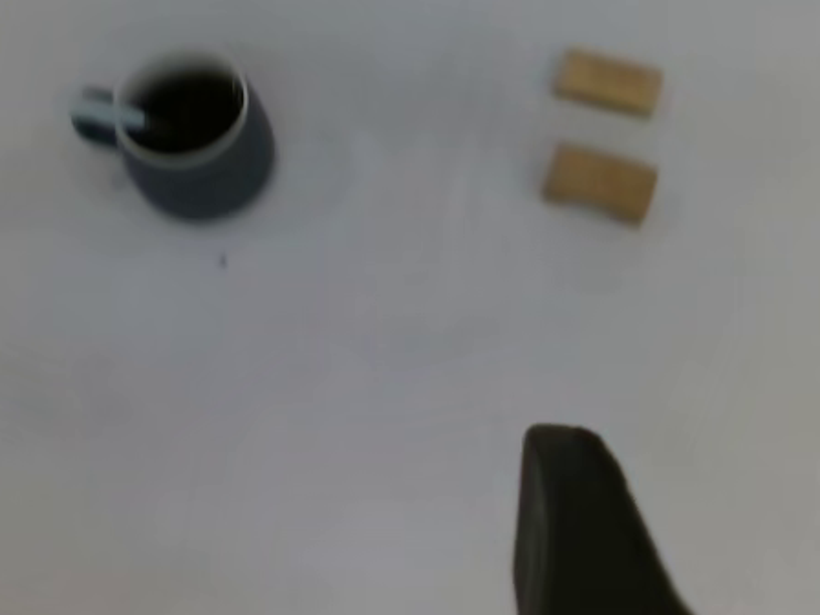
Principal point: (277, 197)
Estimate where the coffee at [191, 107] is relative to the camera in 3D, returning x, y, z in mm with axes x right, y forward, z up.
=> -53, 674, 56
